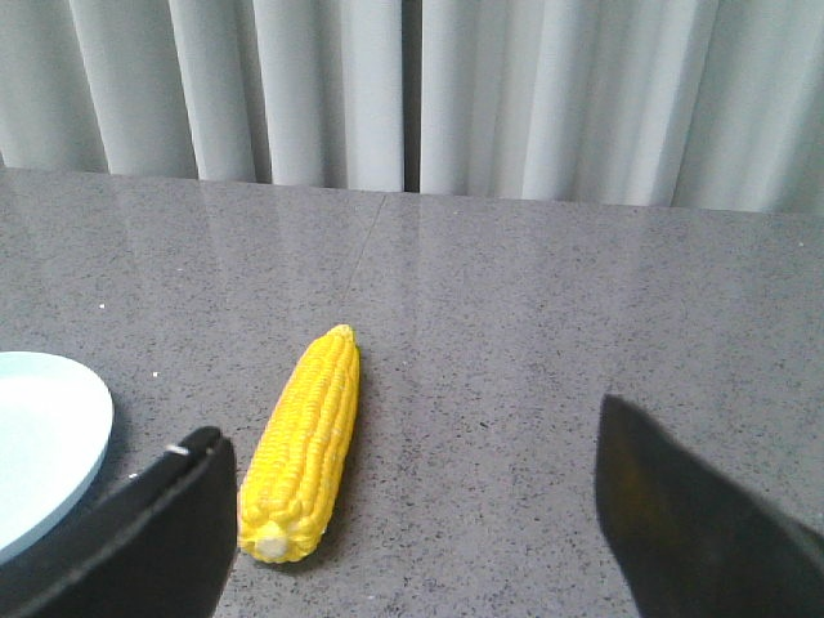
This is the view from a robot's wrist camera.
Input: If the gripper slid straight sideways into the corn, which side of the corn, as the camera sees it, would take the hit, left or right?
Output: right
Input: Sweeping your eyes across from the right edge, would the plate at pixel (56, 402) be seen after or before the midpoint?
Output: after
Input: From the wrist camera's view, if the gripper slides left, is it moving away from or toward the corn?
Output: toward
